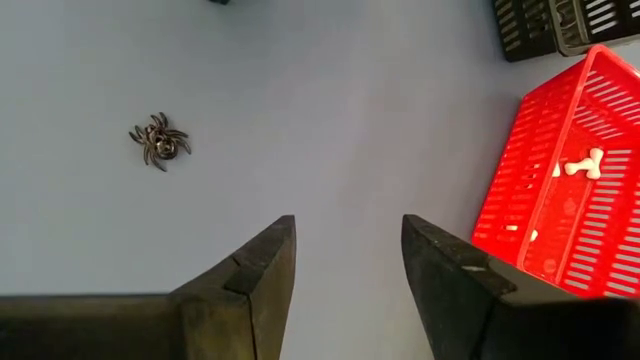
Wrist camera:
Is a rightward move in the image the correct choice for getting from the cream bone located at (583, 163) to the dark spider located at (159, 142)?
No
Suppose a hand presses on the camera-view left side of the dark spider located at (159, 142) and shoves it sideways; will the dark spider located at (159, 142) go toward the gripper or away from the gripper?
Toward the gripper
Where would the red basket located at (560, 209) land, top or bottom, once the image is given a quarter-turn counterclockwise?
Top
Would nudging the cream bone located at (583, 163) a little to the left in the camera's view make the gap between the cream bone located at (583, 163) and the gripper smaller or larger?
Smaller
